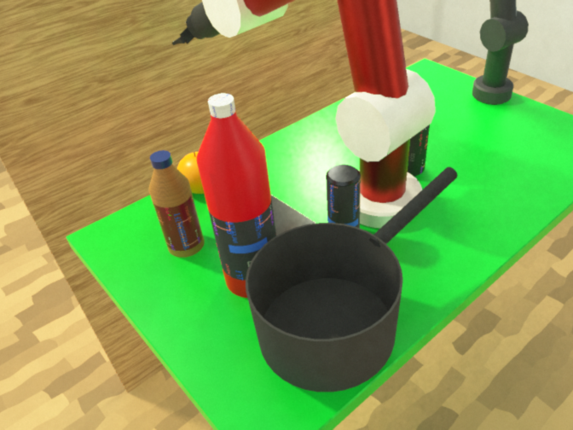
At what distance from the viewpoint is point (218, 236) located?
0.73 metres

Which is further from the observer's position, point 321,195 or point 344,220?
point 321,195

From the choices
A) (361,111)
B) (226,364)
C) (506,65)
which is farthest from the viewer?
(506,65)

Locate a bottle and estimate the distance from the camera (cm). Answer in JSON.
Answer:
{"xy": [175, 206], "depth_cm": 80.5}

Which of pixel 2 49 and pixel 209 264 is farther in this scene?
pixel 2 49

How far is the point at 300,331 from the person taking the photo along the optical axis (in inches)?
29.01

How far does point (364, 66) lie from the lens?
74.3 centimetres

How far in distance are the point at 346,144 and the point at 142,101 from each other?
58.5 cm

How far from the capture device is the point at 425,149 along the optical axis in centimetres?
95.3

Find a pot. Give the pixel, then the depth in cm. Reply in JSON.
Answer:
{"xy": [331, 298], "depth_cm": 77.7}

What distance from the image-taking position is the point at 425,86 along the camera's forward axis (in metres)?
0.79

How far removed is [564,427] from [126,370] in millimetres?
1290

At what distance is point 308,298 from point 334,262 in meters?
0.07

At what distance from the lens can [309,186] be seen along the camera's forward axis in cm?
98.9

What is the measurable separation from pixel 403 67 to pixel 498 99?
0.49 meters

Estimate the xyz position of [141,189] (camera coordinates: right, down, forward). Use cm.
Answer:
(-36.0, -6.2, 132.4)

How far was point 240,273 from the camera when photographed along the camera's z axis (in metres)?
0.76

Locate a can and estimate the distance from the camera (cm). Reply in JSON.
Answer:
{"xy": [344, 194], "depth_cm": 78.5}

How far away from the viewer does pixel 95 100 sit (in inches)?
44.87

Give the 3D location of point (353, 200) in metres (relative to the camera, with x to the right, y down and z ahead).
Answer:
(0.103, -0.022, 0.798)
